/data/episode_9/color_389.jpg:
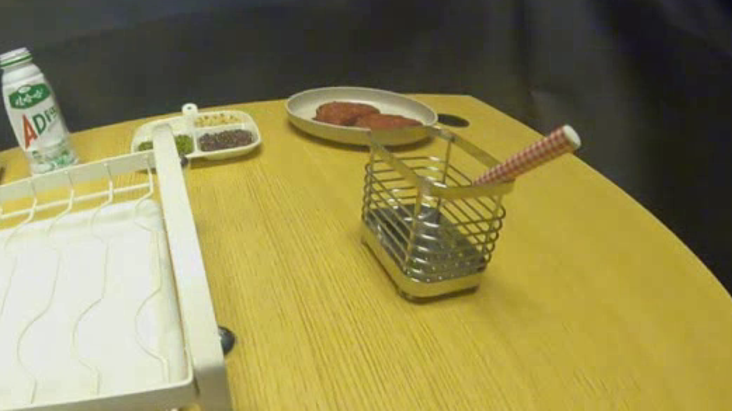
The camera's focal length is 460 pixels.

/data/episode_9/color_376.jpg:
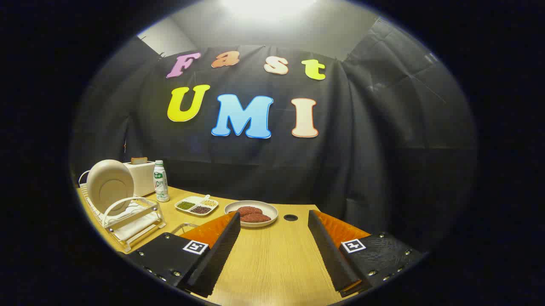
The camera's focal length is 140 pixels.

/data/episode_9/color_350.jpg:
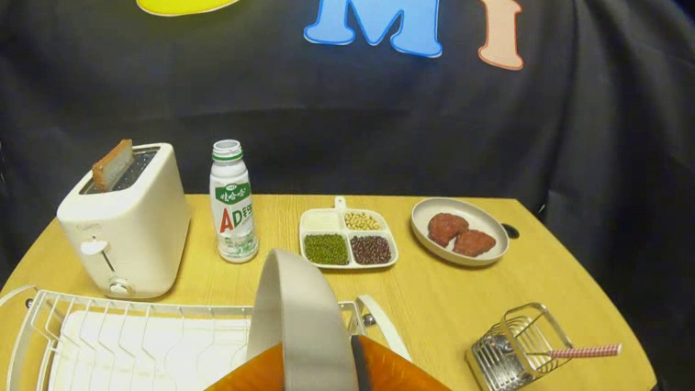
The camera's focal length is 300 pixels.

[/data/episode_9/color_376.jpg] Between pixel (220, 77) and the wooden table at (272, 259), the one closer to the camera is the wooden table at (272, 259).
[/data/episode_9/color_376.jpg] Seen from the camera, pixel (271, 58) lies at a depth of eighty-four centimetres.
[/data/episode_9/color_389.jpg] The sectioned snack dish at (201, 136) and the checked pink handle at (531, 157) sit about forty-three centimetres from each other.
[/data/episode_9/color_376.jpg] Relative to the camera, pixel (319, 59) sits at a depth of ninety centimetres.
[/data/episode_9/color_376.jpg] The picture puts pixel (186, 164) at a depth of seventy centimetres.
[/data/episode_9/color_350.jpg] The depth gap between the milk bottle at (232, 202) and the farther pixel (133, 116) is fifteen centimetres.
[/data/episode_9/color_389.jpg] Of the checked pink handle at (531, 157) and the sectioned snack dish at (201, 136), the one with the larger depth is the sectioned snack dish.
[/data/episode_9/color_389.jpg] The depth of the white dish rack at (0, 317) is twenty-five centimetres.
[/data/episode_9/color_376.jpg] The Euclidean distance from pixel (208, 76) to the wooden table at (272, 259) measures one hundred seventeen centimetres.
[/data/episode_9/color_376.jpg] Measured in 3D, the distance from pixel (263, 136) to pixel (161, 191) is sixty-three centimetres.
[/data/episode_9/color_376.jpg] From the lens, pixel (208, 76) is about seventy-five centimetres away.
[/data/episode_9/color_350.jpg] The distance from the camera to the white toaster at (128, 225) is twenty-six centimetres.
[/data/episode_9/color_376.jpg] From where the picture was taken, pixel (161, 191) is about forty-one centimetres away.
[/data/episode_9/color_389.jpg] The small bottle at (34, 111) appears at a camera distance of thirty-nine centimetres.
